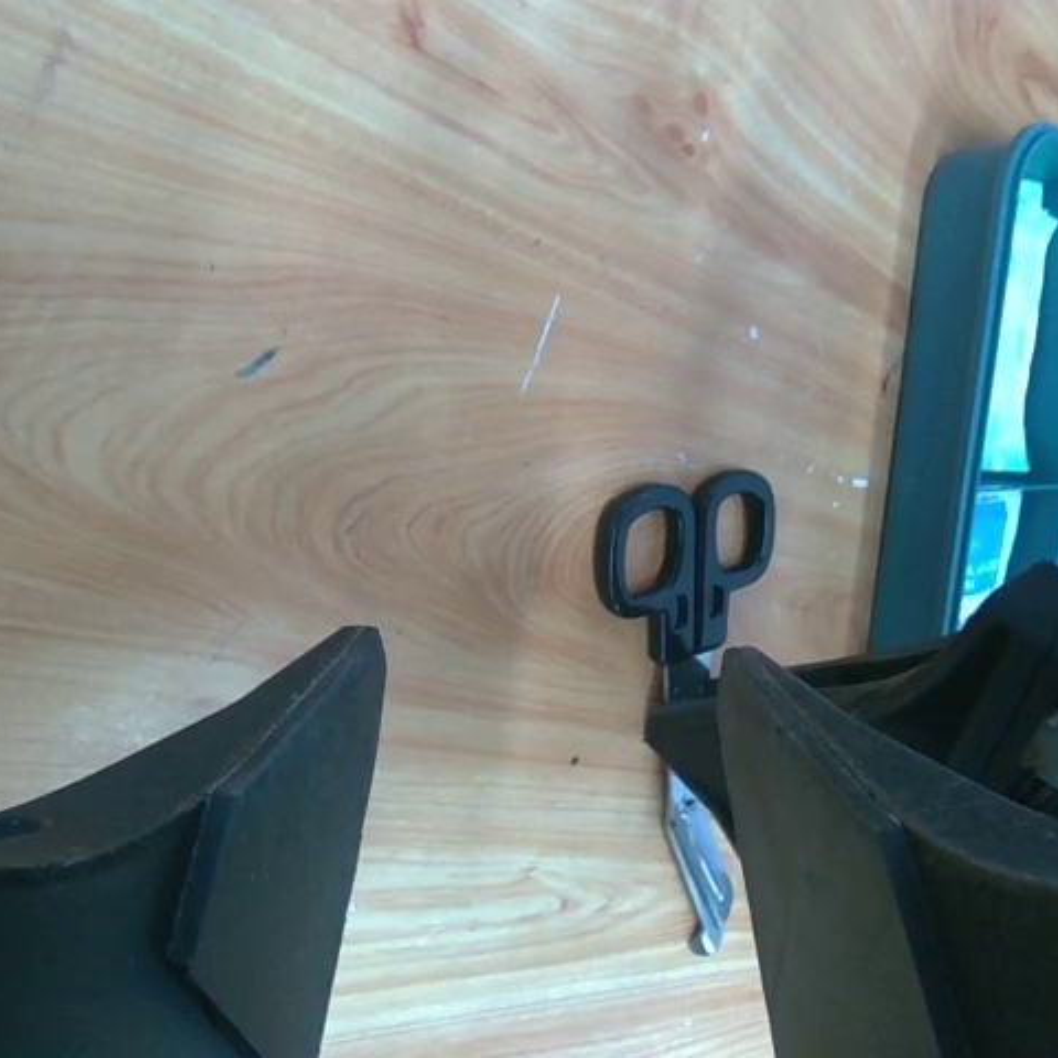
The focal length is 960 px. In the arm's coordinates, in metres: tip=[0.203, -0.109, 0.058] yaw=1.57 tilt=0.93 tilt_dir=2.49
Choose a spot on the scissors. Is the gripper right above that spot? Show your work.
Scissors: pixel (686, 605)
Spot straight below the gripper: (372, 588)
Offset right in the image ≈ 0.087 m
Offset up in the image ≈ -0.016 m
Image right, in the arm's axes = (cos(yaw), sin(yaw)) = (cos(1.57), sin(1.57)) = (0.001, 1.000)
Image up, in the arm's axes = (-sin(yaw), cos(yaw)) = (-1.000, 0.001)
Move = offset right * image right + offset up * image up = 0.087 * (0.001, 1.000) + (-0.016) * (-1.000, 0.001) = (0.016, 0.087) m
New position = tip + move = (0.203, -0.109) + (0.016, 0.087) = (0.219, -0.022) m
Distance to move = sqrt(0.016^2 + 0.087^2) = 0.088 m
Lined up (within 0.02 m)? 0.088 >= 0.02, so no
